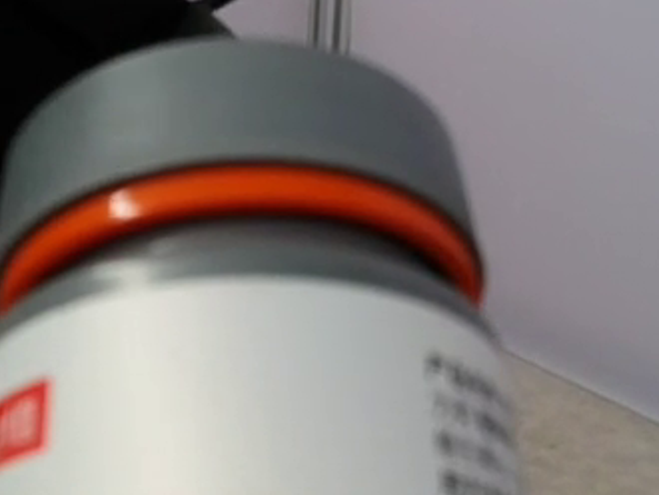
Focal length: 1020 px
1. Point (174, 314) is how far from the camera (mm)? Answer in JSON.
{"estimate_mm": 74}
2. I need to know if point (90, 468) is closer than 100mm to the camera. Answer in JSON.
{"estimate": true}
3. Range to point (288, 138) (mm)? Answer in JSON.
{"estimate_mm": 83}
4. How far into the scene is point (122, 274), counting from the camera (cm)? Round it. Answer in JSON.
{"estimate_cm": 8}
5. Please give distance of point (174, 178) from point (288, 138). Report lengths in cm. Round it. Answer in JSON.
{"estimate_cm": 1}
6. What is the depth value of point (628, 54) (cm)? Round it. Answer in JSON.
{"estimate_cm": 76}
